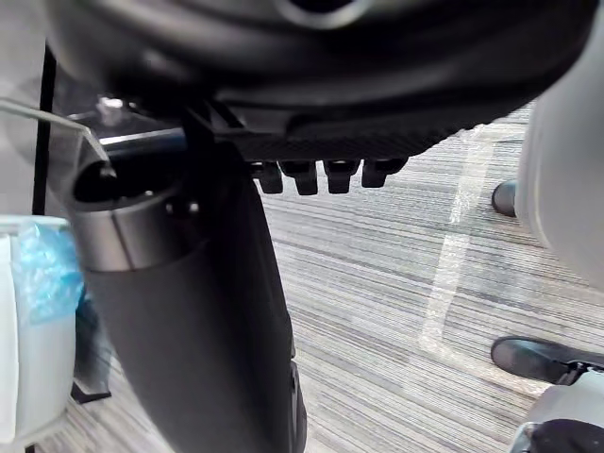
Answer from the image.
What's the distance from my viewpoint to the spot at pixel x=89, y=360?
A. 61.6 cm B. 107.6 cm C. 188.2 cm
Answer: B. 107.6 cm
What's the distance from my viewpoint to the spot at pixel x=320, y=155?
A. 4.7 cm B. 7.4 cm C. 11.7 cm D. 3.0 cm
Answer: B. 7.4 cm
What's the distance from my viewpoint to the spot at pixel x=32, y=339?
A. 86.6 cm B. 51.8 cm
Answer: A. 86.6 cm
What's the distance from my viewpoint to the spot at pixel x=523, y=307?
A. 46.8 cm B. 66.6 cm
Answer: A. 46.8 cm
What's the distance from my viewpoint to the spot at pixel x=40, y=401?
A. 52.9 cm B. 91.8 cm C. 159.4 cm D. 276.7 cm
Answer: B. 91.8 cm
